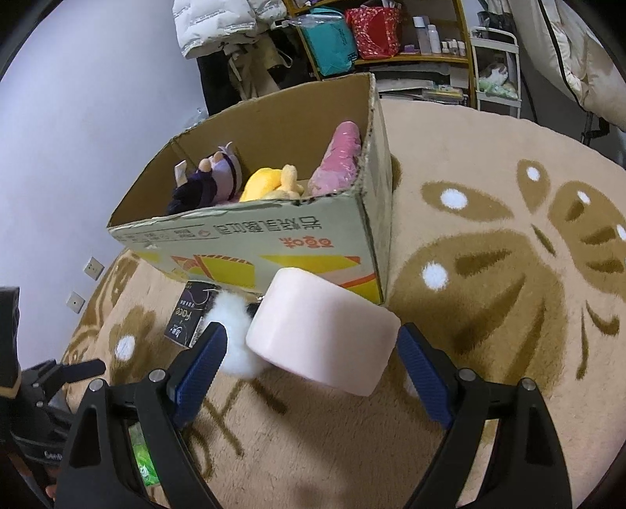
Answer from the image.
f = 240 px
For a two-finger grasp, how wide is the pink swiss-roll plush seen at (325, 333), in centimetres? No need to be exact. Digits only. 5
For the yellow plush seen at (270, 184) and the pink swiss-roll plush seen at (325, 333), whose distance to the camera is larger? yellow plush
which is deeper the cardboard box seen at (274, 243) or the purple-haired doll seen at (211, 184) purple-haired doll
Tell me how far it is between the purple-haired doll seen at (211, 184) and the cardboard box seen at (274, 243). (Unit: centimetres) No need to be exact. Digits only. 14
